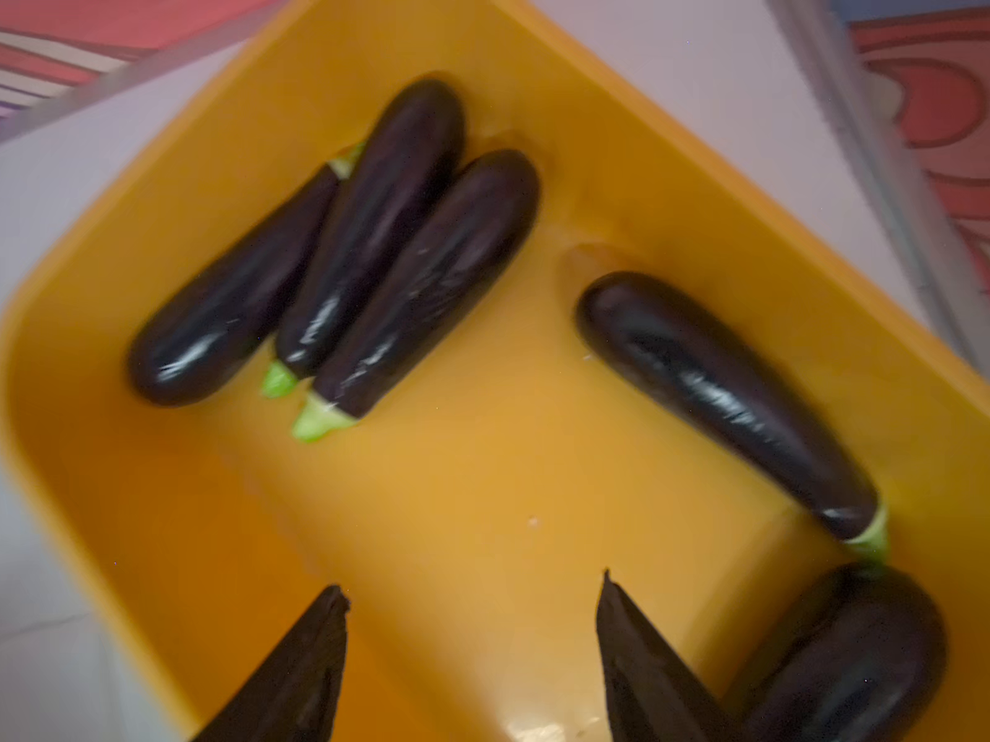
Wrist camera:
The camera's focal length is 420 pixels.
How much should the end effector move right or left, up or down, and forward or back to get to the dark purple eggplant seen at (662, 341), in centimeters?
You'd move 7.3 cm right, 2.4 cm up and 9.0 cm forward.
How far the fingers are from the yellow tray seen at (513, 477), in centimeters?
Estimated at 10.4 cm.
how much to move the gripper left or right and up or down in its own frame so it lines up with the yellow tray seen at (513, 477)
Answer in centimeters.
Aligning the claw with the yellow tray seen at (513, 477) in the gripper's own frame takes 1.7 cm right and 4.3 cm down.
